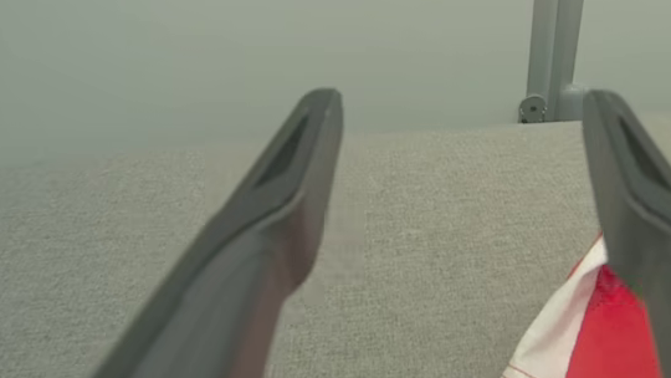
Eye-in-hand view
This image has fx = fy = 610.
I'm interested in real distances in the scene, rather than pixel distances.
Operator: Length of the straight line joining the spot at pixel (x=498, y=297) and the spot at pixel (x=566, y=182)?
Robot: 12 cm
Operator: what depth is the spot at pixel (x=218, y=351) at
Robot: 7 cm
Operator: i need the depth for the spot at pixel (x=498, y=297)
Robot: 31 cm
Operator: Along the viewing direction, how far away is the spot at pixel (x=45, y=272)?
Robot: 36 cm
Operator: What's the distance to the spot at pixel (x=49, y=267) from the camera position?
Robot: 37 cm
